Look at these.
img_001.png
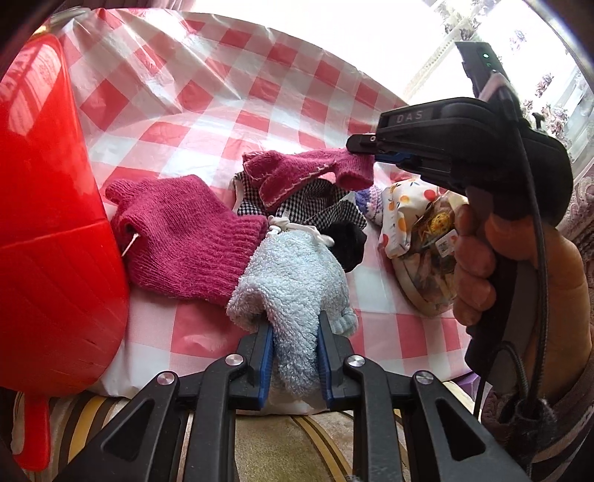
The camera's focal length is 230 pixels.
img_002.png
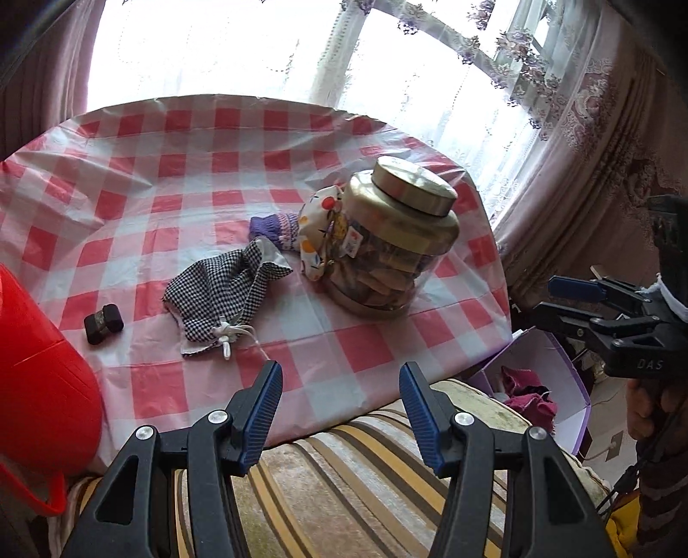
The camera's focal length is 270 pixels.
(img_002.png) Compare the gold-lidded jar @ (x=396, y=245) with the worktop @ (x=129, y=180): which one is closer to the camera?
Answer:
The gold-lidded jar sits closer.
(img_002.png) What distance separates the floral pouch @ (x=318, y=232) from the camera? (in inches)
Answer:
Around 12.0 inches.
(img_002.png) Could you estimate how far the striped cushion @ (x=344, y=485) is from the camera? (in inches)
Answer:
The striped cushion @ (x=344, y=485) sits about 5.5 inches away.
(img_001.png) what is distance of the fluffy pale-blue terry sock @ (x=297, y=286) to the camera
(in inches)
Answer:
About 4.6 inches from the camera.
